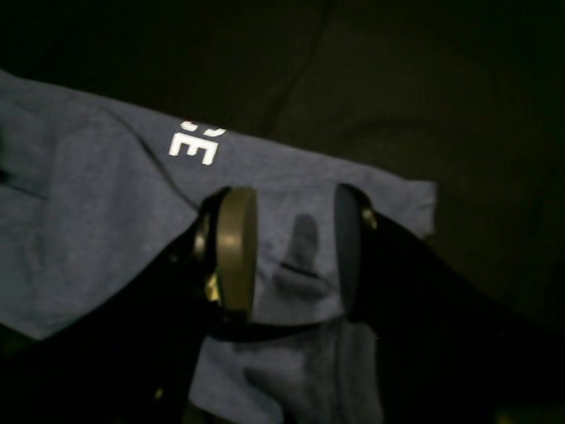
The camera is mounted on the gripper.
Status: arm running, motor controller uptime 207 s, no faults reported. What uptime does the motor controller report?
The motor controller reports an uptime of 207 s.

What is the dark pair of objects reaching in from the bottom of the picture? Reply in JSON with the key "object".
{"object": "gripper fingers"}

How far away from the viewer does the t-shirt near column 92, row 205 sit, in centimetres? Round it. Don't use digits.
Twenty-six centimetres.

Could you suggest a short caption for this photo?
Gripper reaching over a crumpled grey garment

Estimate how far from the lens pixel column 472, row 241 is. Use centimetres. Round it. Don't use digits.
Twenty-five centimetres.

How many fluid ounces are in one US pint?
There are 16 US fluid ounces in one US pint.

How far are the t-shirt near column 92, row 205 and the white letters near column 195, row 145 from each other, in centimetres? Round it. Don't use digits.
Nine centimetres.

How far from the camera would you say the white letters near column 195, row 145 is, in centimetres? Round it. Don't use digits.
Twenty-seven centimetres.

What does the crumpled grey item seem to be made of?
Soft fabric

